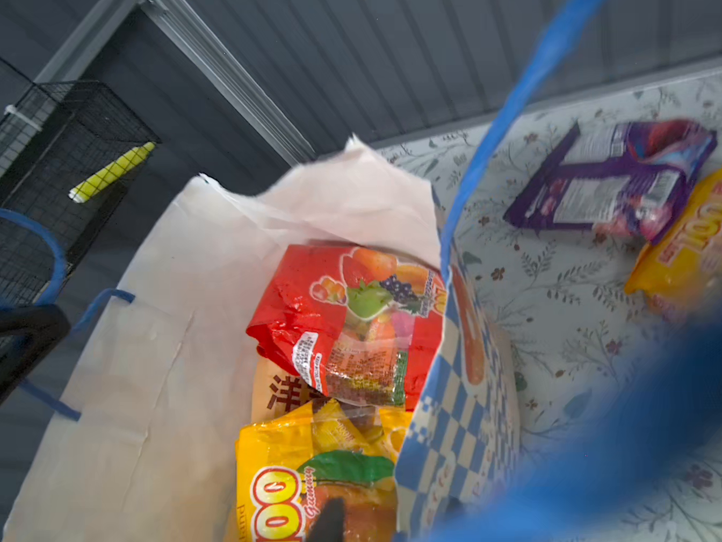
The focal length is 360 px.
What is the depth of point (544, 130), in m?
0.47
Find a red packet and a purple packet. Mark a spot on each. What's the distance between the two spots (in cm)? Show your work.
Red packet: pixel (347, 326), depth ≈ 23.5 cm
Purple packet: pixel (616, 180), depth ≈ 34.5 cm
Offset in the image plane ≈ 27.4 cm
Depth offset = 34.5 − 23.5 = 11.0 cm
Straight-line distance = √(offset in the image plane² + depth offset²) = √(27.4² + 11.0²) = 29.5 cm
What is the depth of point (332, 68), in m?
0.61
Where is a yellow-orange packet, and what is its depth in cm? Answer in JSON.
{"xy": [705, 230], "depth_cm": 27.9}
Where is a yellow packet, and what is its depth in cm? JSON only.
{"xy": [287, 499], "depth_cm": 21.0}
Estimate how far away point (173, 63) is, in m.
0.62
